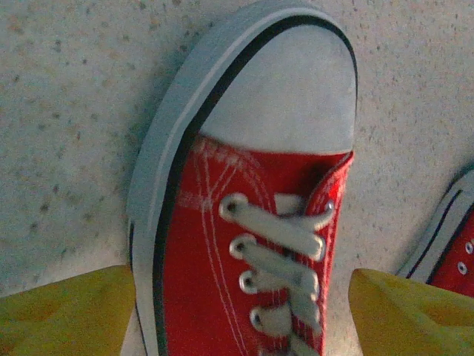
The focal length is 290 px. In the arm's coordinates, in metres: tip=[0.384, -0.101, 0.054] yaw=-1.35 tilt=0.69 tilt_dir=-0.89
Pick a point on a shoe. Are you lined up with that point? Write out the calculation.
Shoe: at (235, 192)
Going straight down, the gripper lands at: (223, 270)
Error right in the picture ≈ 0.003 m
Error up in the picture ≈ 0.028 m
Picture right, in the arm's axes = (cos(yaw), sin(yaw)) = (cos(-1.35), sin(-1.35)) = (0.219, -0.976)
Picture up, in the arm's axes = (-sin(yaw), cos(yaw)) = (0.976, 0.219)
Move = error right × picture right + error up × picture up = 0.003 × (0.219, -0.976) + 0.028 × (0.976, 0.219) = (0.028, 0.003) m
Target = tip + move = (0.384, -0.101) + (0.028, 0.003) = (0.412, -0.098) m
Length of the move = √(0.028² + 0.003²) = 0.028 m
Lined up (within 0.02 m)? 0.028 ≥ 0.02, so no
